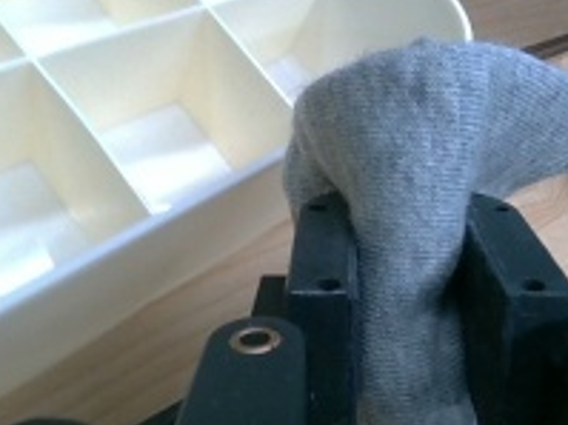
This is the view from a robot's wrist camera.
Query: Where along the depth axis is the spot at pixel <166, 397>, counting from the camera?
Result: Estimated at 7.3 in.
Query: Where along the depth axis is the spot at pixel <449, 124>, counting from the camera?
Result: Estimated at 3.4 in.
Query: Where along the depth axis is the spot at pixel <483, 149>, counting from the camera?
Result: Estimated at 3.6 in.
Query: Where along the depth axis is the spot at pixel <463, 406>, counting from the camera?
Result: Estimated at 3.5 in.
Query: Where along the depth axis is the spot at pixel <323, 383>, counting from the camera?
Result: Estimated at 3.0 in.
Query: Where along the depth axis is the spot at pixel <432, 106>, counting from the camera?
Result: Estimated at 3.4 in.
